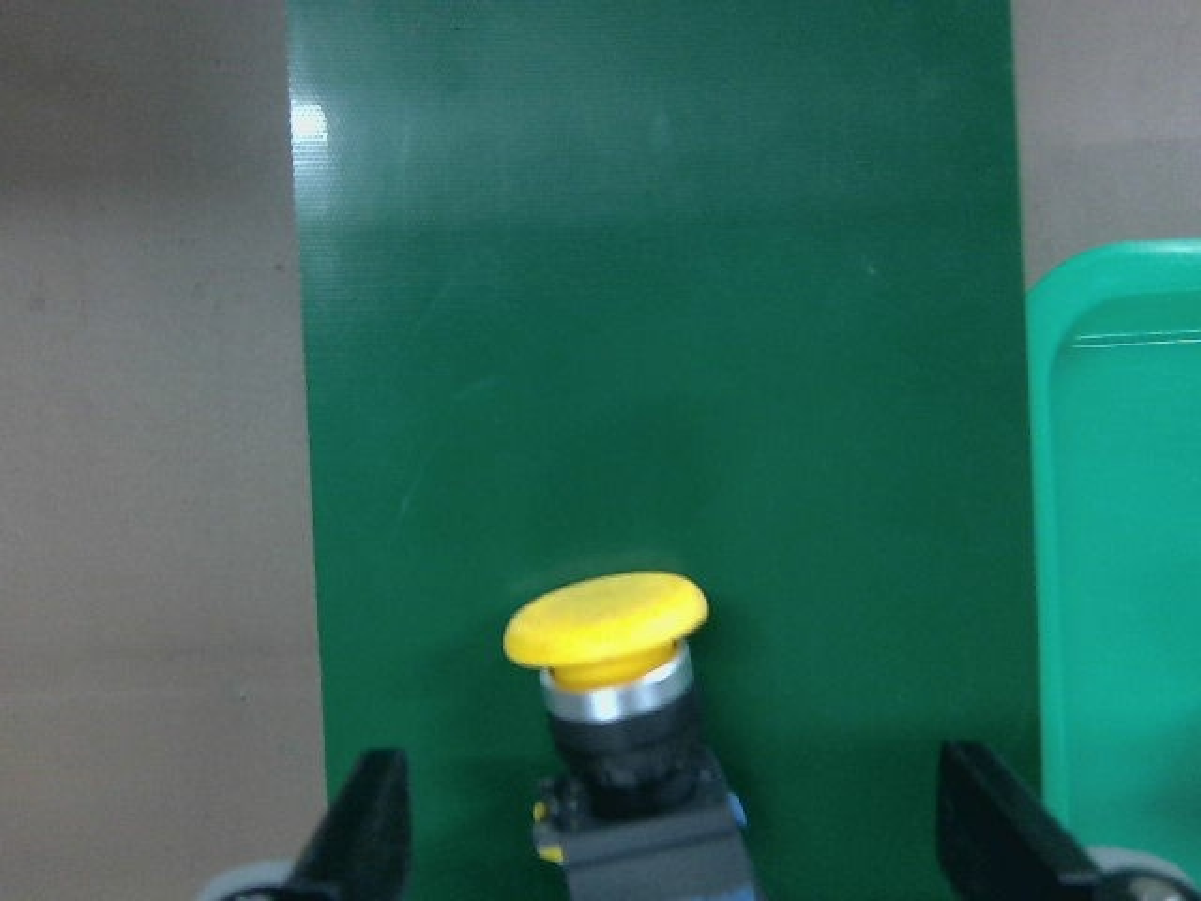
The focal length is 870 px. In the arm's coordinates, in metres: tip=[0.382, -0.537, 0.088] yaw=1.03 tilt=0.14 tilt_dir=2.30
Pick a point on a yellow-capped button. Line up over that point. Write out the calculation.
Yellow-capped button: pixel (603, 629)
Where the gripper would land: (668, 764)
Gap right in the image ≈ -0.011 m
Gap up in the image ≈ 0.026 m
Image right, in the arm's axes = (cos(yaw), sin(yaw)) = (cos(1.03), sin(1.03)) = (0.515, 0.857)
Image up, in the arm's axes = (-sin(yaw), cos(yaw)) = (-0.857, 0.515)
Move = gap right × image right + gap up × image up = -0.011 × (0.515, 0.857) + 0.026 × (-0.857, 0.515) = (-0.028, 0.004) m
New position = tip + move = (0.382, -0.537) + (-0.028, 0.004) = (0.354, -0.533) m
Length of the move = √((-0.028)² + 0.004²) = 0.028 m
Lined up before the move (within 0.02 m)? 0.028 ≥ 0.02, so no
